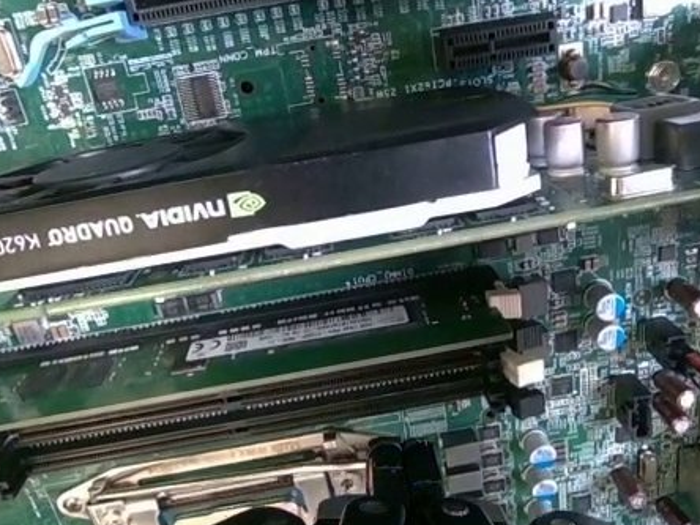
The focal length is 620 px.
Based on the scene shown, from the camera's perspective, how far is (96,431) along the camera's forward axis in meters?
0.175

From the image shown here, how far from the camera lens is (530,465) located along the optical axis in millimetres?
189

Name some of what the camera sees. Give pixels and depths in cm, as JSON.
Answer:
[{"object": "green board", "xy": [322, 60], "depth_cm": 14.4}, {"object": "black card", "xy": [229, 193], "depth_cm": 8.1}, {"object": "chip socket", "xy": [218, 495], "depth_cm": 18.0}]

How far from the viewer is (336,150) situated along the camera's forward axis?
8.1cm

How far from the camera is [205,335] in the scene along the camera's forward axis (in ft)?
0.516

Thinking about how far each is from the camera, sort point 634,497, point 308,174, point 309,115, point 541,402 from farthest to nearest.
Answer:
point 634,497 > point 541,402 > point 309,115 > point 308,174

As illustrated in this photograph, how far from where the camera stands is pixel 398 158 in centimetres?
8.1

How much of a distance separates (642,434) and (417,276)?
0.081m

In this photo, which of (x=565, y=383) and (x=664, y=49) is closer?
(x=664, y=49)

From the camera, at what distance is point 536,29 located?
5.30 inches

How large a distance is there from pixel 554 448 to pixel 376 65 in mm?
118

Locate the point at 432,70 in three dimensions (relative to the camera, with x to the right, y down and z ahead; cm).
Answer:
(1.9, -4.5, 14.6)

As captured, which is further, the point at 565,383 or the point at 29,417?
the point at 565,383

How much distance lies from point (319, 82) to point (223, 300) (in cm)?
6.1

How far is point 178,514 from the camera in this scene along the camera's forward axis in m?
0.181

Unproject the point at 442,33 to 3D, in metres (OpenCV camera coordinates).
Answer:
(0.020, -0.050, 0.137)

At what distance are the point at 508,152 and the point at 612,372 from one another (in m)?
0.121

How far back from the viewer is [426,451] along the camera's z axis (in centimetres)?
14.0
